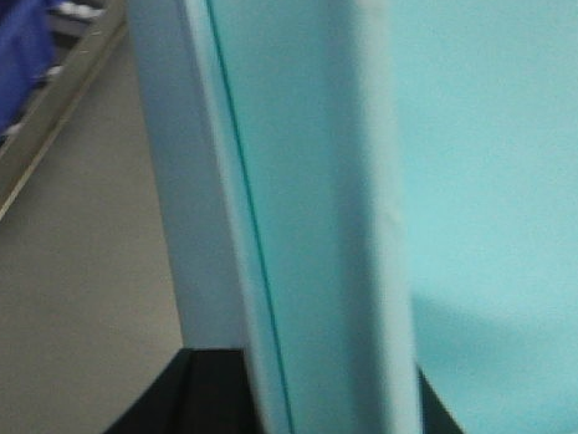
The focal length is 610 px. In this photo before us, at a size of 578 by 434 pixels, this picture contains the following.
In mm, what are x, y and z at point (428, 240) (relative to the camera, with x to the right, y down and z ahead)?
(42, 7, 186)

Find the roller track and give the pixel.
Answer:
[24, 148]

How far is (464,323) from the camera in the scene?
19.2cm

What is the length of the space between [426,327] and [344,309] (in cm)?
12.6

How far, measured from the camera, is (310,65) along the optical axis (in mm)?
69

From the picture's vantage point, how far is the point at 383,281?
0.222 ft

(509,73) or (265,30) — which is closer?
(265,30)

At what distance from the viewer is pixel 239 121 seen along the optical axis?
0.267 feet

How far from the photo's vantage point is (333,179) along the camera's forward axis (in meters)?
0.07

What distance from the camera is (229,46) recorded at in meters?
0.08

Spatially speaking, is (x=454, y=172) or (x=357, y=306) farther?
(x=454, y=172)

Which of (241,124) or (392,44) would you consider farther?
(392,44)

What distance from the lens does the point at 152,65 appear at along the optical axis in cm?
14.3

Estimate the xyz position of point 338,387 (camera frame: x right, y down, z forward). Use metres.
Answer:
(0.006, 0.020, 0.074)

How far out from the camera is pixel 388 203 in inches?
2.57

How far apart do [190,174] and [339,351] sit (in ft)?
0.19

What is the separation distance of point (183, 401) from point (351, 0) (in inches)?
2.32

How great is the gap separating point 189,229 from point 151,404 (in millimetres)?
52
